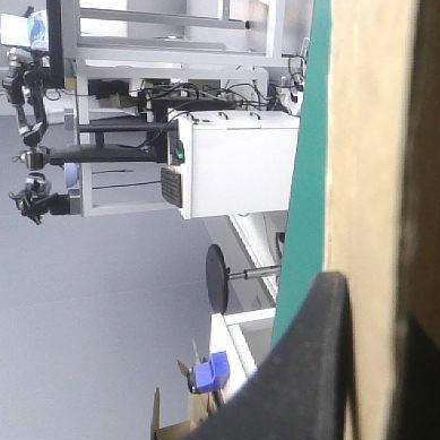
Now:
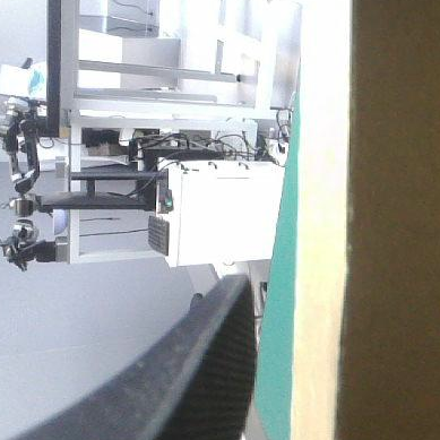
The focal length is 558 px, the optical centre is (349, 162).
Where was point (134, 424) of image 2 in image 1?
on the gripper
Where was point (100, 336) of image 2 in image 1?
[117, 287]
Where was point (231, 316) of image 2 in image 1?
on the gripper
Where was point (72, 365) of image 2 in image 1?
[92, 315]
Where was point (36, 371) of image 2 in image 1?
[56, 321]
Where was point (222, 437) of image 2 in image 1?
on the gripper
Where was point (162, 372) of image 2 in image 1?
on the gripper
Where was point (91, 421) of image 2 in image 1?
on the gripper
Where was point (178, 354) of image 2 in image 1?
on the gripper
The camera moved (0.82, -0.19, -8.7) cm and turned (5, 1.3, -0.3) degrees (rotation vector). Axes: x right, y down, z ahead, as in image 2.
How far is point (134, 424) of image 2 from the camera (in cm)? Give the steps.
Match in image 1: it moves with the camera, so can't triangulate
Estimated depth ≈ 6.7 cm
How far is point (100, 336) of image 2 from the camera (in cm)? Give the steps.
Match in image 1: (117, 287)
Lens distortion: small
Without the rotation = (117, 287) rotated by (-5, -1.3, 0.3) degrees = (95, 340)
Disparity in x = 95 − 100 = -5 px, too small to triangulate
Estimated depth ≈ 373.2 cm
